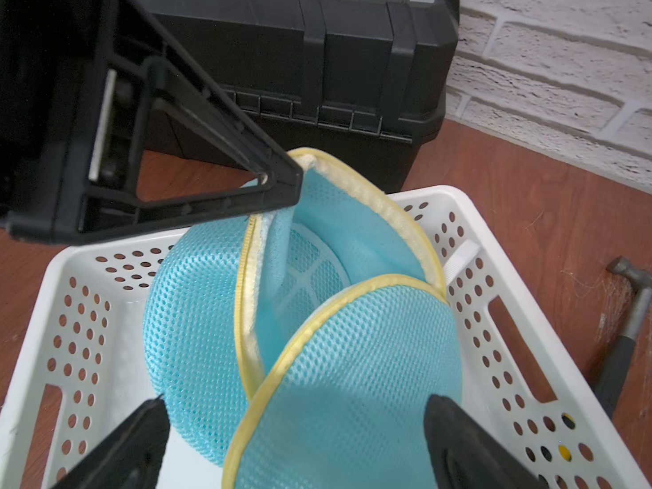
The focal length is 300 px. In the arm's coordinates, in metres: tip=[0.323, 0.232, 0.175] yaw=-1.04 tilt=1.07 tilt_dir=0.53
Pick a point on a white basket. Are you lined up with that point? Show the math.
White basket: at (38, 316)
Where the gripper would land, going straight down: (299, 446)
Gap right in the image: about -0.176 m
Gap up in the image: about 0.064 m
Image right, in the arm's axes = (cos(yaw), sin(yaw)) = (cos(-1.04), sin(-1.04)) = (0.506, -0.862)
Image up, in the arm's axes = (-sin(yaw), cos(yaw)) = (0.862, 0.506)
Move = gap right * image right + gap up * image up = -0.176 * (0.506, -0.862) + 0.064 * (0.862, 0.506) = (-0.034, 0.184) m
Target = tip + move = (0.323, 0.232) + (-0.034, 0.184) = (0.289, 0.416) m
Distance to move = sqrt((-0.034)^2 + 0.184^2) = 0.187 m
Lined up (within 0.02 m)? 0.187 >= 0.02, so no
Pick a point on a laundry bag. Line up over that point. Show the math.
Laundry bag: at (195, 336)
Where the gripper would land, going straight down: (299, 446)
Gap right in the image: about -0.051 m
Gap up in the image: about 0.036 m
Image right, in the arm's axes = (cos(yaw), sin(yaw)) = (cos(-1.04), sin(-1.04)) = (0.506, -0.862)
Image up, in the arm's axes = (-sin(yaw), cos(yaw)) = (0.862, 0.506)
Move = gap right * image right + gap up * image up = -0.051 * (0.506, -0.862) + 0.036 * (0.862, 0.506) = (0.005, 0.062) m
Target = tip + move = (0.323, 0.232) + (0.005, 0.062) = (0.328, 0.294) m
Distance to move = sqrt(0.005^2 + 0.062^2) = 0.062 m
Lined up already (within 0.02 m)? 0.062 >= 0.02, so no
